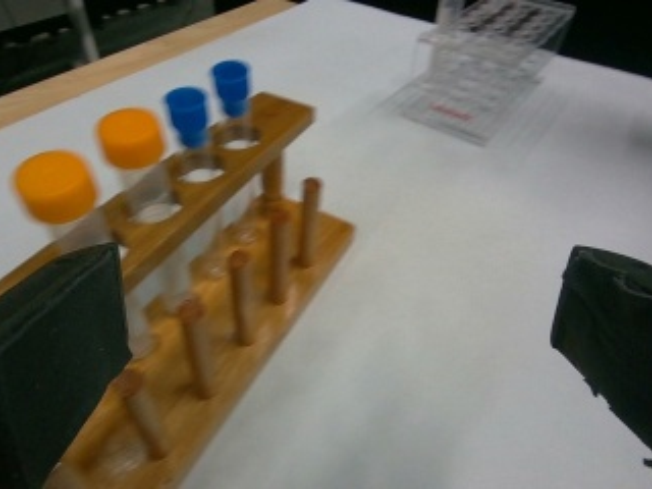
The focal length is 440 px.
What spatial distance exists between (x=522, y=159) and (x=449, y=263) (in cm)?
14.7

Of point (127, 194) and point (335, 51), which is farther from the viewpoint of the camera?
point (335, 51)

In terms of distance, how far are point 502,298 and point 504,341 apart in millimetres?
30

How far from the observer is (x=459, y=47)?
34.8 cm

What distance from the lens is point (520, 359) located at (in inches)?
9.31

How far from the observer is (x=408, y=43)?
0.530m

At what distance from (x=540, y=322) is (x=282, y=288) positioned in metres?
0.148

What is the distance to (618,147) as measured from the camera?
0.394m

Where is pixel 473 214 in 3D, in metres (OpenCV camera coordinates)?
(0.103, -0.021, 0.317)

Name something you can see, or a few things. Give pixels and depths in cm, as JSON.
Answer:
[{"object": "wooden rack", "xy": [202, 337], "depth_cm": 15.8}]

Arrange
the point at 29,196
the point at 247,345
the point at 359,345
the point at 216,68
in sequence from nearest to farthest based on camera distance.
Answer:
the point at 29,196 < the point at 216,68 < the point at 247,345 < the point at 359,345

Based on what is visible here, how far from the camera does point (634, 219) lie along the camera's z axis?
1.073 ft

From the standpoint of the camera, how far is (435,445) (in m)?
0.201

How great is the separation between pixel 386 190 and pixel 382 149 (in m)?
0.054

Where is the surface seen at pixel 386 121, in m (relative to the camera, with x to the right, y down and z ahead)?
(0.053, -0.110, 0.399)

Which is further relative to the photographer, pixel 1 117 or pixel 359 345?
pixel 1 117

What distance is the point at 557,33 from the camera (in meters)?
0.436

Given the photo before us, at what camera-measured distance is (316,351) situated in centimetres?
23.0
